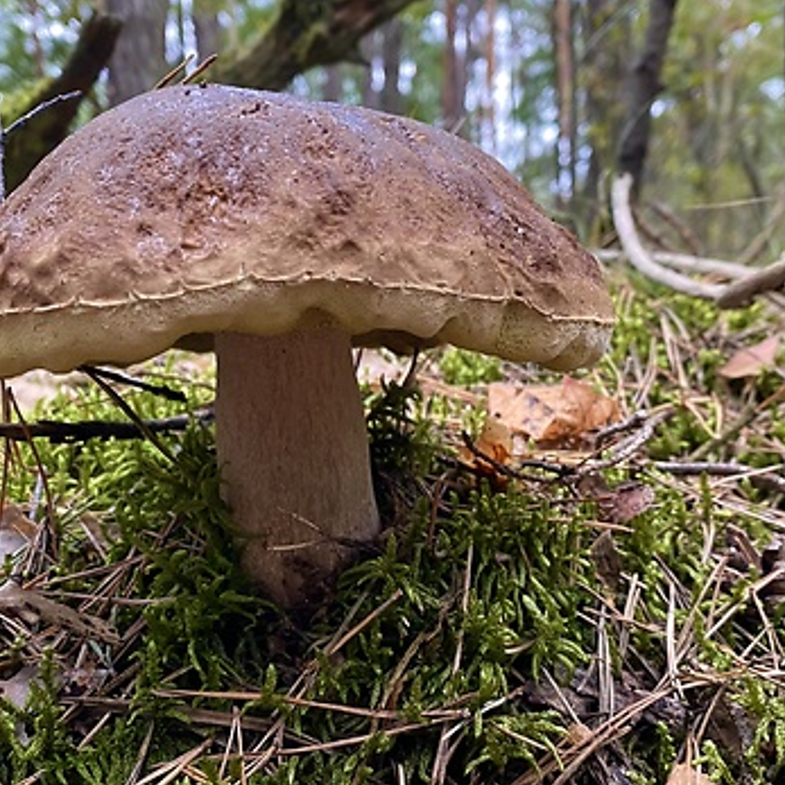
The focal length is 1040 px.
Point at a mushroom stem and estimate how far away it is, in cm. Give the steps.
Position in the image: (292, 458)
Edges: (279, 338), (311, 605)
Size in pixels = √((311 − 279)² + (605 − 338)²) = 269 px
Physical size ≈ 6.6 cm
Distance from the camera = focal length × physical size / size in pixels = 1040 × 6.6 / 269 = 25.5 cm
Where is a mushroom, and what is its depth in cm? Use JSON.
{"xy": [272, 286], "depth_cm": 20.1}
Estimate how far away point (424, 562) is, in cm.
26.4
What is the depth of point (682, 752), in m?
0.24
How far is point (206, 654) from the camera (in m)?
0.25
